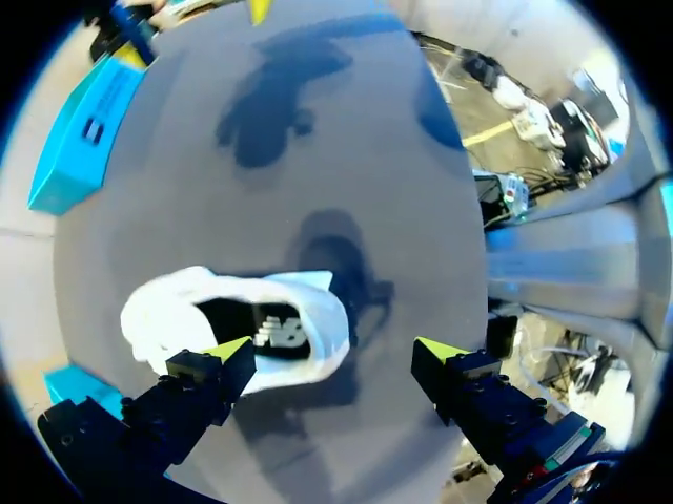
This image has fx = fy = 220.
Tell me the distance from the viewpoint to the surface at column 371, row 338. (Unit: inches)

approximately 9.6 in

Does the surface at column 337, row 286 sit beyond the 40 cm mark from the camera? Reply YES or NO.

NO

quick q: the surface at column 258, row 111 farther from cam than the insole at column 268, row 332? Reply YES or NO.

YES

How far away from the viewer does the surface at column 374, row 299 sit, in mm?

approximately 245 mm

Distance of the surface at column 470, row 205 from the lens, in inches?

approximately 10.1 in

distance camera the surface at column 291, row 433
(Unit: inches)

approximately 9.1 in

